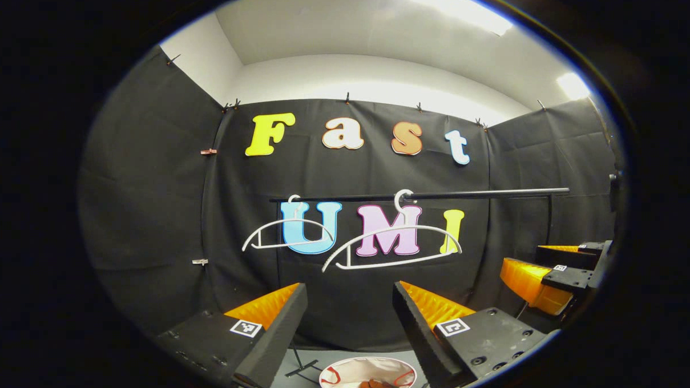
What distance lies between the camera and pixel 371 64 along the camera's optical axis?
1414 millimetres

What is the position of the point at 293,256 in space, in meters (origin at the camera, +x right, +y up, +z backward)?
(-0.267, -0.364, -0.866)

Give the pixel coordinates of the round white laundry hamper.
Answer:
(367, 376)

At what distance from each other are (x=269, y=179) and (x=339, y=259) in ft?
1.999

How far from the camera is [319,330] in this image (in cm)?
80.3

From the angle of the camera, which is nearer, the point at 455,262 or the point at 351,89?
the point at 455,262

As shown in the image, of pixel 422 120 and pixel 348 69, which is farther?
pixel 348 69

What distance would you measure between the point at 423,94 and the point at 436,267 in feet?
5.281

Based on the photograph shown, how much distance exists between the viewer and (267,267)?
0.873m

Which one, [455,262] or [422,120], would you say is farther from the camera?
[422,120]

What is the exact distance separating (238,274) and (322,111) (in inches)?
48.33

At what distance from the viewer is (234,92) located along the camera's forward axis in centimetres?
127.4

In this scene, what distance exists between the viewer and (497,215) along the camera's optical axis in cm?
90.7

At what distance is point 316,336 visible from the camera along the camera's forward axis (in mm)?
794

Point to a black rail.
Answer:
(475,193)

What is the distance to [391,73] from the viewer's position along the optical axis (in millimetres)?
1367

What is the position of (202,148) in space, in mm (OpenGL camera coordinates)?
(-844, 318, -804)

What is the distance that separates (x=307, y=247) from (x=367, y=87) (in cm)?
146.3

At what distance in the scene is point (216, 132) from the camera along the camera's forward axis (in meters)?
0.908
